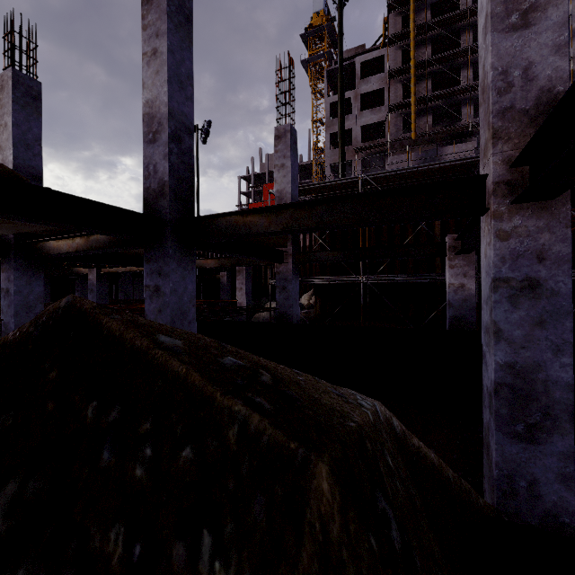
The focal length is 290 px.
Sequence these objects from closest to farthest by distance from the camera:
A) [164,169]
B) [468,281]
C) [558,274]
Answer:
1. [558,274]
2. [164,169]
3. [468,281]

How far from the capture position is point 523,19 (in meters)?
2.79

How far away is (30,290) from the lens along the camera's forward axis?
709cm

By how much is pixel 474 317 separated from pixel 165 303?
715 cm

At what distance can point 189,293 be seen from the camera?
16.8 ft

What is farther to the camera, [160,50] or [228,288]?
[228,288]

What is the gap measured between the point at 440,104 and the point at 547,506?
132ft

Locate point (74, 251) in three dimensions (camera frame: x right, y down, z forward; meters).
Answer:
(-4.65, -0.79, 6.27)

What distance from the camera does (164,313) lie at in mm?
4773

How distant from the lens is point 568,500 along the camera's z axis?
2.66m

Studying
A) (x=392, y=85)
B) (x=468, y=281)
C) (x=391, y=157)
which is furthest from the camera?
(x=392, y=85)

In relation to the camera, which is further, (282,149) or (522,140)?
(282,149)

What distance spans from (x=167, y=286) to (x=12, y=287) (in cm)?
503

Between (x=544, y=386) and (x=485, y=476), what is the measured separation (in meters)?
1.40

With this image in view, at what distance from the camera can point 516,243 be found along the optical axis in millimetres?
2814

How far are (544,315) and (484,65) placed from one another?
8.99 ft

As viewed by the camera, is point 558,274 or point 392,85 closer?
point 558,274

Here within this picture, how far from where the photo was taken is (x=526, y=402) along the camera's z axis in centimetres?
279

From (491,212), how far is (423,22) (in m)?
42.3

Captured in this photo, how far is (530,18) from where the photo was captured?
2.76m

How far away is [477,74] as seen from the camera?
3362cm

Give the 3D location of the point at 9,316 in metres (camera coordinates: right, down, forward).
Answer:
(-6.67, 0.70, 6.89)

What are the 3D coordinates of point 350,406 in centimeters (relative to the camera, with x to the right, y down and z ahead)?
(28, 52, 126)
